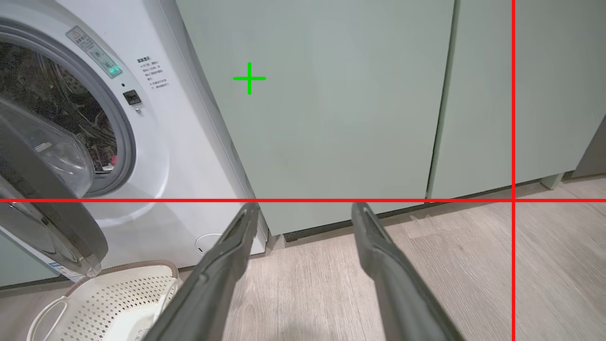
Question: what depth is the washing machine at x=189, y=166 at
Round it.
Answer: approximately 18 inches

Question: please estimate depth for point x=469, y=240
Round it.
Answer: approximately 23 inches

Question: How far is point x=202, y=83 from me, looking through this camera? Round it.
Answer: approximately 15 inches

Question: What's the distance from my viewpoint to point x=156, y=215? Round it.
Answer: approximately 20 inches

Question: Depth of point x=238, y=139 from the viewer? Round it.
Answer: approximately 17 inches

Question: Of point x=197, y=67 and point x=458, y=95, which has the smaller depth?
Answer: point x=197, y=67

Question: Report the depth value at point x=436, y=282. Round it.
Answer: approximately 20 inches

